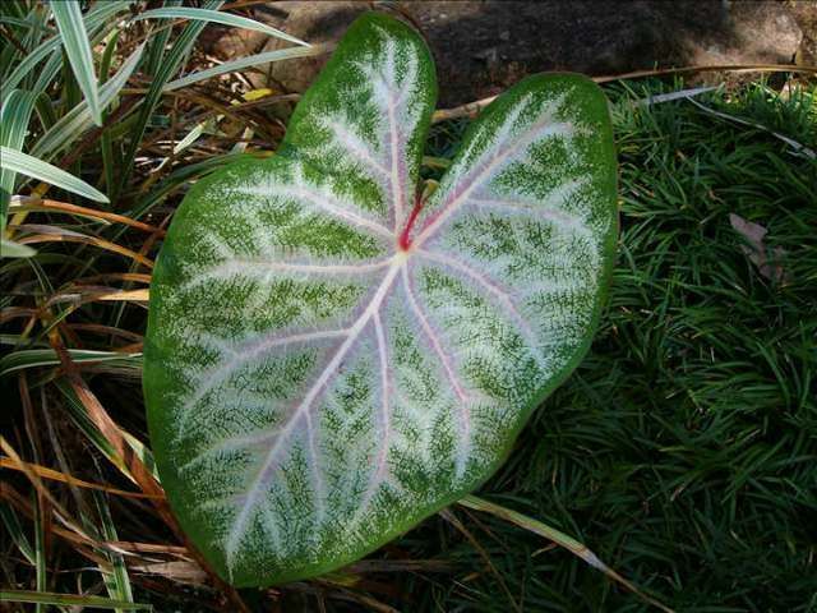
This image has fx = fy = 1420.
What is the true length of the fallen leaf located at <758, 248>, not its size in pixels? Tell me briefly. 0.046 m or so.
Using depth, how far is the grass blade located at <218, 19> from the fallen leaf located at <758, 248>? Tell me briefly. The distance is about 0.328 m.
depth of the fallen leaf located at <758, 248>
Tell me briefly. 0.813 m from the camera.
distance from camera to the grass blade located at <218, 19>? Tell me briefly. Looks like 0.744 m.
